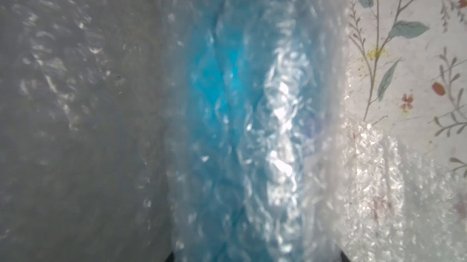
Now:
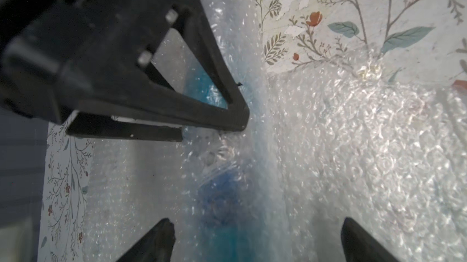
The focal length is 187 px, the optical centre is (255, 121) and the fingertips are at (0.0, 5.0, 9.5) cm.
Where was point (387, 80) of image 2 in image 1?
[390, 66]
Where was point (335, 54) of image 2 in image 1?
[347, 21]
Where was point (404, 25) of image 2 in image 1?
[410, 16]
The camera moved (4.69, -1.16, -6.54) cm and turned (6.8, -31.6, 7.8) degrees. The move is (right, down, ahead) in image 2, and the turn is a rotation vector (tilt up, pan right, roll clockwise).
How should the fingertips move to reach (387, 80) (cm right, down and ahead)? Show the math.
Same point in image 1: (390, 66)
Lens distortion: small
Corrected for the turn = (390, 66) rotated by (-6.8, 31.6, -7.8) degrees = (655, 2)
Disparity in x = 655 − 387 = 268 px
Pixels from centre = 655 − 255 = 400 px
Depth = (focal length × move right − pixels from centre × move ahead) ÷ disparity = (187 × 4.69 − 400 × (-6.54)) ÷ 268 = (877.03 − (-2616)) ÷ 268 = 3493.03 ÷ 268 = 13.0 cm
Right of the camera = (x − centre x) × depth ÷ focal length = (387 − 255) × 13.0 ÷ 187 = 9.2 cm
Down from the camera = (y − centre y) × depth ÷ focal length = (80 − 121) × 13.0 ÷ 187 = -2.9 cm
Offset = (right, down, depth) − fingertips = (9.2, -2.9, 13.0) − (0.0, 5.0, 9.5) = (9.2, -7.9, 3.5) cm
Between the fingers? no
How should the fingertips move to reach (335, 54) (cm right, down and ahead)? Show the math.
Same point in image 1: (347, 21)
Lens distortion: small
Corrected for the turn = (347, 21) rotated by (-6.8, 31.6, -7.8) degrees = (503, -26)
Disparity in x = 503 − 335 = 168 px
Pixels from centre = 503 − 255 = 248 px
Depth = (focal length × move right − pixels from centre × move ahead) ÷ disparity = (187 × 4.69 − 248 × (-6.54)) ÷ 168 = (877.03 − (-1621.92)) ÷ 168 = 2498.95 ÷ 168 = 14.9 cm
Right of the camera ≈ 6.4 cm
Down from the camera ≈ -5.0 cm
Offset = (right, down, depth) − fingertips = (6.4, -5.0, 14.9) − (0.0, 5.0, 9.5) = (6.4, -10.0, 5.4) cm
Between the fingers? no
